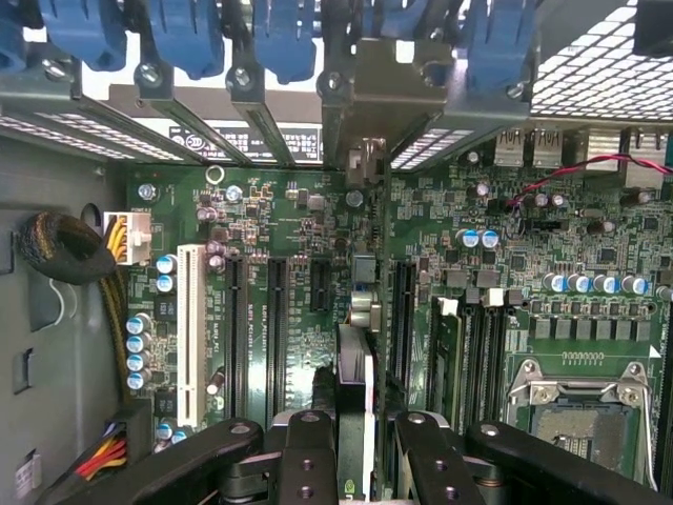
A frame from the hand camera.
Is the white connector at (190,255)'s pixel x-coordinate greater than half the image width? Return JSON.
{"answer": "no"}
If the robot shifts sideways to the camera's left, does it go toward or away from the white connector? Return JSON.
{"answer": "toward"}
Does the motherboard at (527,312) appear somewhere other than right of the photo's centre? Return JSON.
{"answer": "no"}
